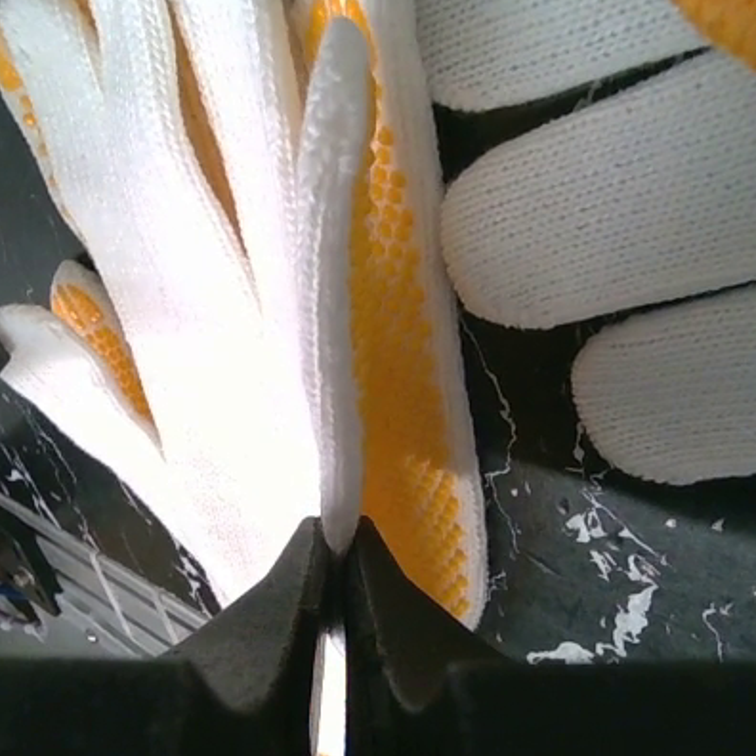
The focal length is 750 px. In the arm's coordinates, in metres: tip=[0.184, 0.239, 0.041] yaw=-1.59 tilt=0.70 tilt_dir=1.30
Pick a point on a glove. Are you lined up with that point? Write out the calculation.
Glove: at (705, 180)
Going straight down, the gripper lands at: (412, 469)
Gap right in the picture: about 0.042 m
Gap up in the picture: about 0.076 m
Picture right, in the arm's axes = (cos(yaw), sin(yaw)) = (cos(-1.59), sin(-1.59)) = (-0.019, -1.000)
Picture up, in the arm's axes = (-sin(yaw), cos(yaw)) = (1.000, -0.019)
Move = gap right * picture right + gap up * picture up = 0.042 * (-0.019, -1.000) + 0.076 * (1.000, -0.019) = (0.075, -0.043) m
New position = tip + move = (0.184, 0.239) + (0.075, -0.043) = (0.259, 0.196) m
Length of the move = sqrt(0.075^2 + (-0.043)^2) = 0.086 m
Lined up (within 0.02 m)? 0.086 >= 0.02, so no
